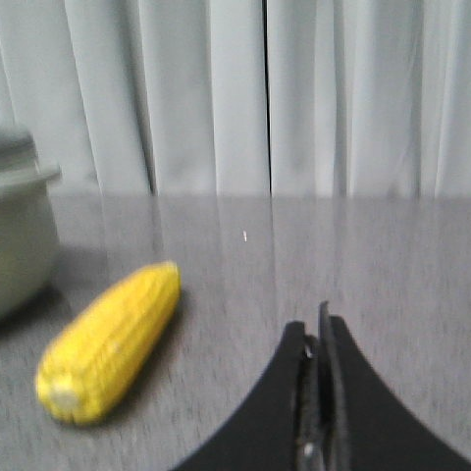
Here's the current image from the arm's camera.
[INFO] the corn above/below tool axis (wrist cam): down by 10 cm
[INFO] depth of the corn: 28 cm
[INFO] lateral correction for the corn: left
